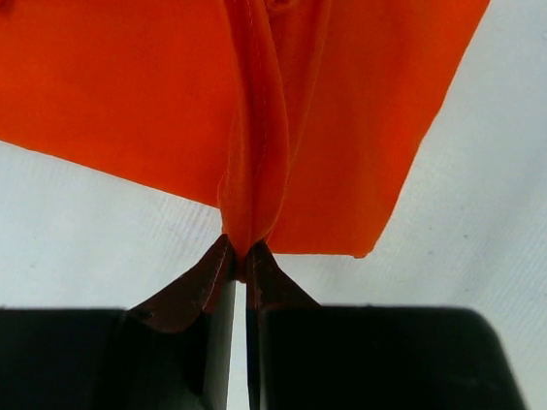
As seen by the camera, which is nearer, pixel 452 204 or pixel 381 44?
pixel 381 44

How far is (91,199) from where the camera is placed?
249mm

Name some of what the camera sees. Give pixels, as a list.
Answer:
- orange-red t-shirt (241, 107)

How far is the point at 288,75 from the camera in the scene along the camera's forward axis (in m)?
0.192

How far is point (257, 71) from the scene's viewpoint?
16.4cm

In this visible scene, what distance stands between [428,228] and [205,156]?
0.154m

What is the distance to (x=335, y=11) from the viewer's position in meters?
0.199

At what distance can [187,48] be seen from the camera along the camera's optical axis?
21.7 cm

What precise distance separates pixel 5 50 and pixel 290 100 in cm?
17.6

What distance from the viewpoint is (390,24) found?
207 mm

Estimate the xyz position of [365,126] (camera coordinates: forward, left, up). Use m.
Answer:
(0.218, -0.052, 0.045)

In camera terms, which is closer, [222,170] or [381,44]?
[381,44]

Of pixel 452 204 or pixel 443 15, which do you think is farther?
pixel 452 204

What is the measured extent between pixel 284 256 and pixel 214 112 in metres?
0.106

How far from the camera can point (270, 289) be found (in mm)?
93

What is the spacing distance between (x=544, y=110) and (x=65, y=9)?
294 mm

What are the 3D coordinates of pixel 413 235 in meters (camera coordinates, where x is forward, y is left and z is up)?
(0.257, -0.094, -0.020)

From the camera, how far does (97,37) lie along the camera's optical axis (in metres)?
0.217
